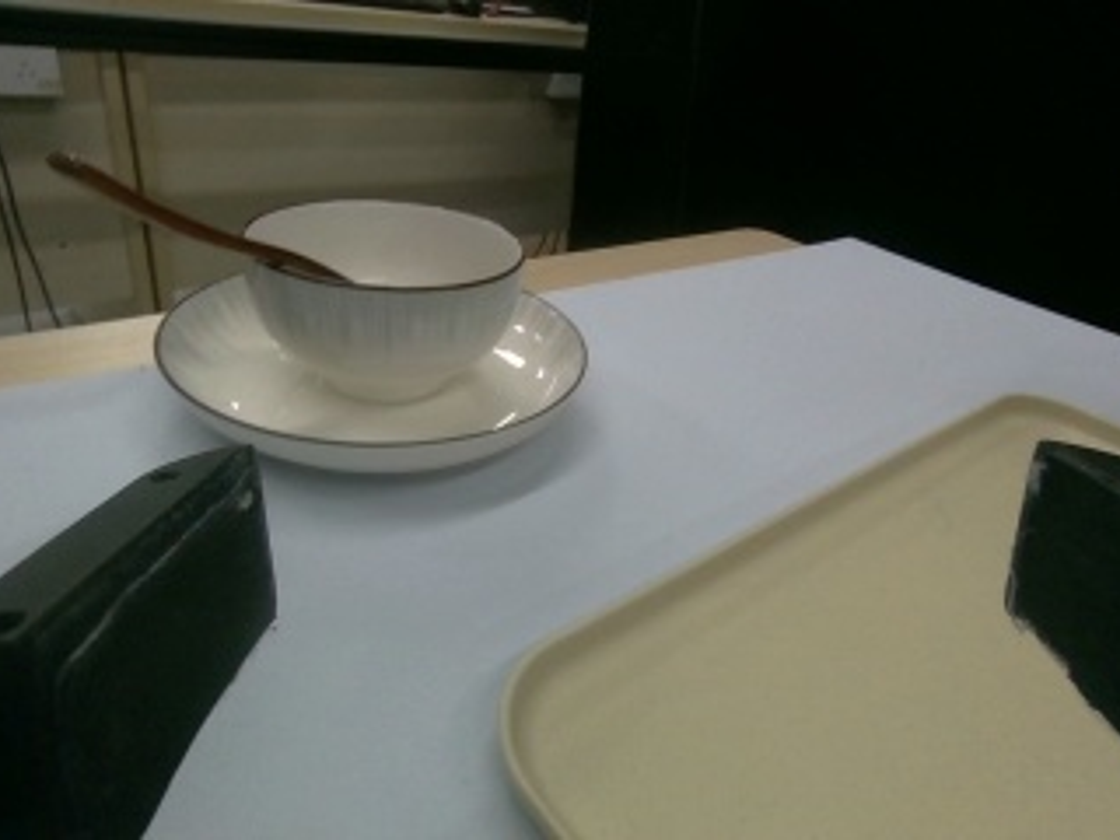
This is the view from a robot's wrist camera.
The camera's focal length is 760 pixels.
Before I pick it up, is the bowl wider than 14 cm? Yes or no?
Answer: no
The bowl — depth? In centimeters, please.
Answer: 27.7 cm
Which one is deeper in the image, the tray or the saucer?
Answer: the saucer
